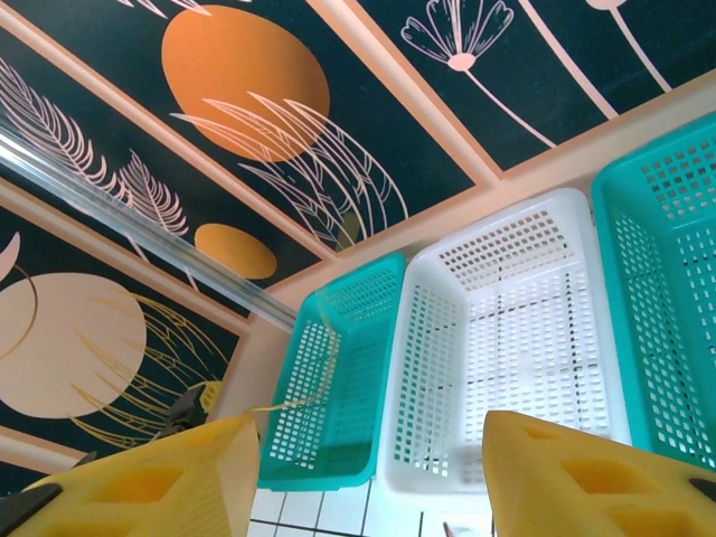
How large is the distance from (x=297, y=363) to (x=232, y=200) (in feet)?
1.012

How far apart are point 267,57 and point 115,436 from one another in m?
0.670

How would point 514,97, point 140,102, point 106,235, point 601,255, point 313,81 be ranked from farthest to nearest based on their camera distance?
point 106,235
point 140,102
point 313,81
point 514,97
point 601,255

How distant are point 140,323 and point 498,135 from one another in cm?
71.4

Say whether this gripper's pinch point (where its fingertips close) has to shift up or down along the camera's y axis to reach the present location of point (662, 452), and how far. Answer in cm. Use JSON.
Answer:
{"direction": "down", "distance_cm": 10.1}

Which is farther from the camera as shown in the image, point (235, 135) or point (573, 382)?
point (235, 135)

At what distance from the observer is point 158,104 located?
63.6cm

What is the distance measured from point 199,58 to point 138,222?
42.3 centimetres

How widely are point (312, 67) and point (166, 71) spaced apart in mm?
208

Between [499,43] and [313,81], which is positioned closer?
[499,43]

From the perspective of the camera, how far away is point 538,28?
1.480ft

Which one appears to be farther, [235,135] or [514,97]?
[235,135]

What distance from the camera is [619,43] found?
1.467 ft

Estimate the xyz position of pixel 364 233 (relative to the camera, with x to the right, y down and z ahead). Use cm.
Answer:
(1.1, -7.0, 77.7)

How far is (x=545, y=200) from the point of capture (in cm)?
53.1

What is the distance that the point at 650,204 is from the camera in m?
0.491

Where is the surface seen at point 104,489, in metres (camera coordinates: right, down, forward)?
(-0.038, 0.032, 0.065)

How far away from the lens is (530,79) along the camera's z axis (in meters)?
0.496

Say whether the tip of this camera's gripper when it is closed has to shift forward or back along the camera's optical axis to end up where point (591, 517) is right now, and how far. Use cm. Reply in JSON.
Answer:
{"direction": "back", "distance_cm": 3.9}

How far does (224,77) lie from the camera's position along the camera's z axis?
0.577 metres

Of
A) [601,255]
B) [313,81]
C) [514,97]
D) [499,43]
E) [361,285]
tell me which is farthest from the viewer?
[361,285]

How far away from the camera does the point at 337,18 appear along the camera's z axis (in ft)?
1.593

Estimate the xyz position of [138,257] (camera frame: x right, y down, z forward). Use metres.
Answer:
(-0.437, -0.030, 0.876)

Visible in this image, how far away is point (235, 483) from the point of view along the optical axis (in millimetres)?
80

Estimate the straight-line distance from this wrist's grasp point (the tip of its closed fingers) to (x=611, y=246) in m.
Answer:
0.423

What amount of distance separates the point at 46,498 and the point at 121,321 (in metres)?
0.860

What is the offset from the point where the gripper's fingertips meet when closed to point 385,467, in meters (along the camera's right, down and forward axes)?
(0.029, 0.184, 0.402)
